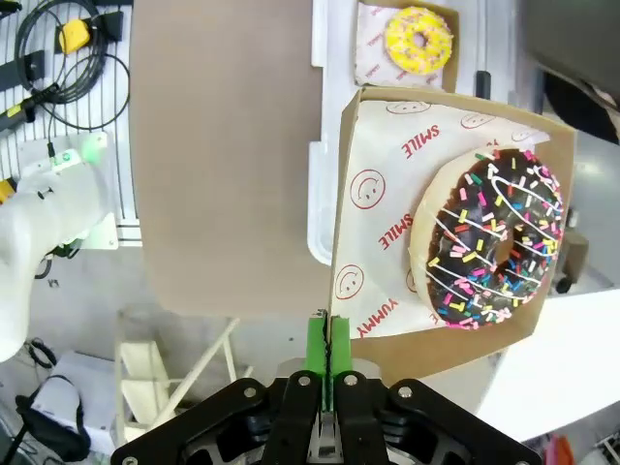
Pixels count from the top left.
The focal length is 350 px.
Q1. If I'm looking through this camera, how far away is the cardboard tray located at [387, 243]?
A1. roughly 162 millimetres

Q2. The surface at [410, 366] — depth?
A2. roughly 180 millimetres

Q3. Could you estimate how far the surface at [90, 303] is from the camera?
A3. roughly 1527 millimetres

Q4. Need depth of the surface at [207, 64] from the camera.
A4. roughly 415 millimetres

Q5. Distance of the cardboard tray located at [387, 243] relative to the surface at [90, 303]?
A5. roughly 1815 millimetres

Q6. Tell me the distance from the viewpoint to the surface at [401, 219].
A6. roughly 158 millimetres

